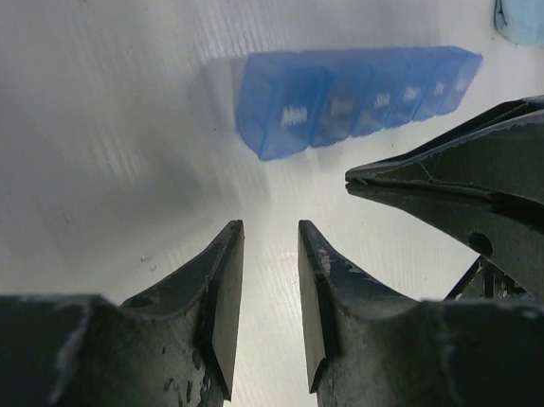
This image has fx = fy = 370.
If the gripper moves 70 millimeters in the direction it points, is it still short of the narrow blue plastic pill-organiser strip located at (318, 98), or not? no
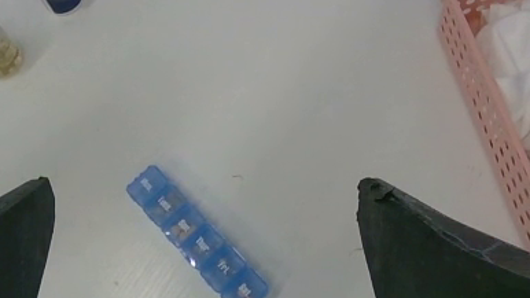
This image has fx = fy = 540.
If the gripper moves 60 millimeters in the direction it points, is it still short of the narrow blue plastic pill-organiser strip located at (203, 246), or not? yes
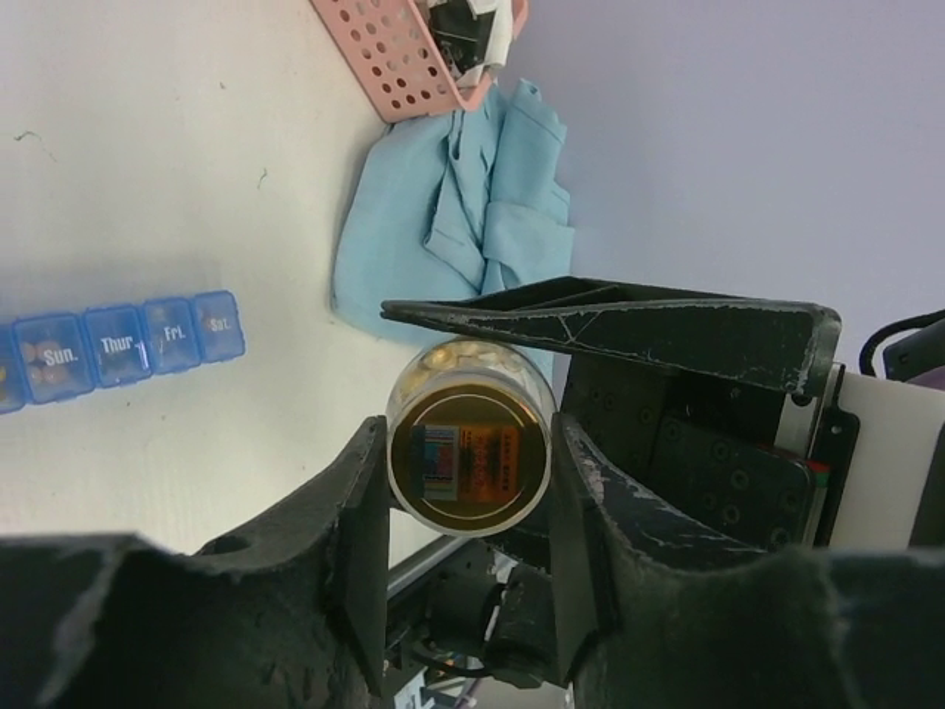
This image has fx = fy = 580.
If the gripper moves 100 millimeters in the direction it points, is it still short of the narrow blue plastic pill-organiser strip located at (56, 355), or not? no
